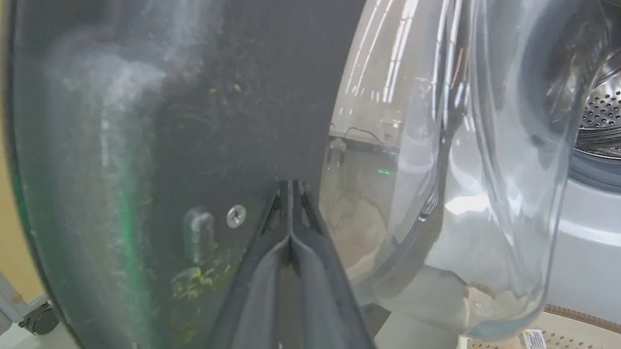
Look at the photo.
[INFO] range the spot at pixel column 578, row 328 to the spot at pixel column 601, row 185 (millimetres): 218
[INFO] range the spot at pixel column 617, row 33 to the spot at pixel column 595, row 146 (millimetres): 153
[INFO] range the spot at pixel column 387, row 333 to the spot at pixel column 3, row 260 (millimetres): 775
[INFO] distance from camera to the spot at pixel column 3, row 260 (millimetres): 535
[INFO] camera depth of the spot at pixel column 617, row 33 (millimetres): 358
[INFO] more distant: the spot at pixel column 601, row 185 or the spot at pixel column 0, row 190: spot at pixel column 0, row 190
